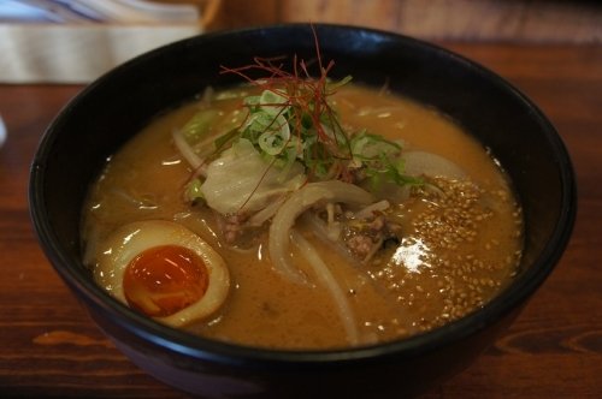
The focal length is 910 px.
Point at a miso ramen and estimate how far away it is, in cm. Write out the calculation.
Position in the image: (302, 218)
Edge pixels: (86, 218), (519, 221)
Size in the image = sqrt((519 - 86)**2 + (221 - 218)**2) = 433 px
True size ~ 17.9 cm
Depth = focal length * true size / size in the image = 910 * 17.9 / 433 = 37.6 cm
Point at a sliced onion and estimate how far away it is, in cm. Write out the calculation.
Position in the image: (329, 286)
Edge pixels: (294, 230), (359, 339)
Size in the image = sqrt((359 - 294)**2 + (339 - 230)**2) = 127 px
True size ~ 5.0 cm
Depth = focal length * true size / size in the image = 910 * 5.0 / 127 = 35.8 cm
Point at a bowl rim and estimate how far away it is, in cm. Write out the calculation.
Position in the image: (307, 355)
Edge pixels: (42, 244), (567, 234)
Size in the image = sqrt((567 - 42)**2 + (244 - 234)**2) = 525 px
True size ~ 17.2 cm
Depth = focal length * true size / size in the image = 910 * 17.2 / 525 = 29.8 cm
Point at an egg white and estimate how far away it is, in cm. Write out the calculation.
Position in the image: (153, 238)
Edge pixels: (102, 243), (229, 289)
Size in the image = sqrt((229 - 102)**2 + (289 - 243)**2) = 135 px
True size ~ 5.4 cm
Depth = focal length * true size / size in the image = 910 * 5.4 / 135 = 36.4 cm
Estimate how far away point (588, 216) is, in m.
0.44
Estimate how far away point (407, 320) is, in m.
0.35
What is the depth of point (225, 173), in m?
0.38
